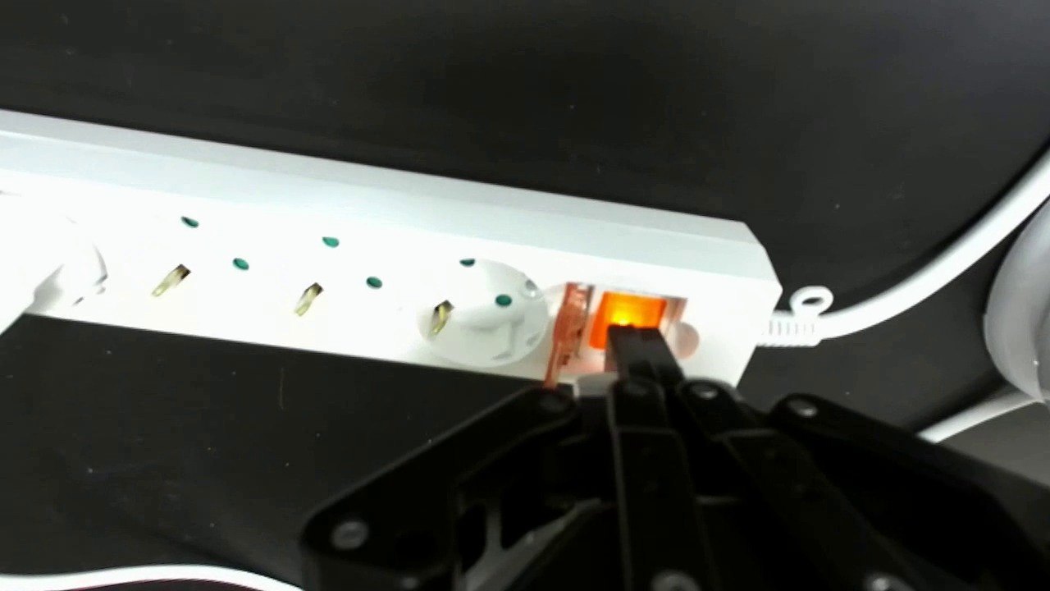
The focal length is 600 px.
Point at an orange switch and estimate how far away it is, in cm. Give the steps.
Location: (628, 310)
Edge pixels: (595, 319), (657, 327)
Apparent size = √((657 − 595)² + (327 − 319)²) = 63 px
True size ≈ 2.0 cm
Distance = focal length × true size ÷ apparent size = 600 × 2.0 ÷ 63 = 19.0 cm
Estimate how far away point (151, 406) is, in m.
0.259
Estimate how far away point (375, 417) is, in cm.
26.1
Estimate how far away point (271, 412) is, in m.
0.260
